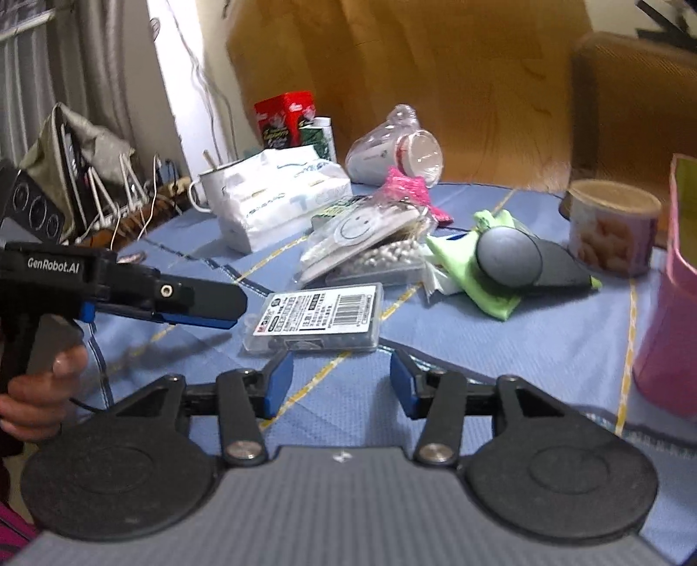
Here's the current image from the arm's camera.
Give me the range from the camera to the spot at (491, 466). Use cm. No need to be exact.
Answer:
5
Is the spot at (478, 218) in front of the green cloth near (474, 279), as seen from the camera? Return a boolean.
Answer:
False
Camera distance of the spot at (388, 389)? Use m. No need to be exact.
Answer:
0.16
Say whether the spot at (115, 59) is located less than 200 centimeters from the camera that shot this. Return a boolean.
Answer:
True
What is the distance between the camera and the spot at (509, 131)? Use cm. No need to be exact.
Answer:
41
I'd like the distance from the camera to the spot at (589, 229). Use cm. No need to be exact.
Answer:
19
